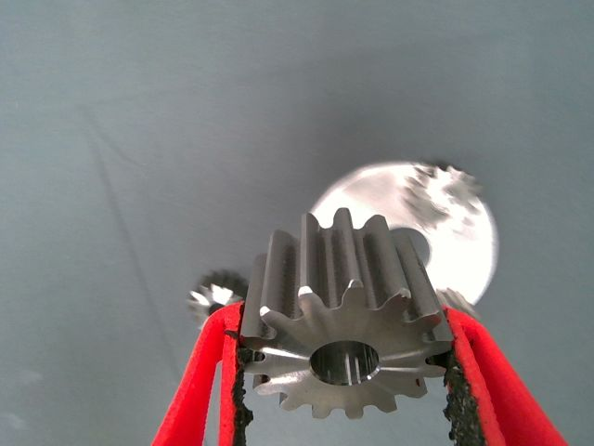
Question: Which one is closer up, the larger gear at (344, 321) or the plate at (371, 200)?
Answer: larger gear

Question: Depth check: is the smaller gear at (213, 295) in front of point (395, 44) from the camera's point of view?
Answer: no

Question: Point (482, 358) or point (383, 40): which one is farther away from the camera?
Answer: point (383, 40)

Question: Say the depth of point (467, 400). (Unit: cm) Leave out the unit.
Answer: 7.1

Question: how far is the larger gear at (344, 321) from the smaller gear at (213, 295) in real life
(Unit: cm) Leave out the unit.
Answer: 21.6

Question: Let me know whether point (137, 46) is farther from the camera than 40 cm.
Answer: no

Question: In the actual world, the plate at (371, 200) is how far from point (162, 81)? (Unit: cm) Leave out the unit.
Answer: 15.1

Question: Report the depth value at point (162, 81). (Unit: cm) Leave out the unit.
Answer: 22.1

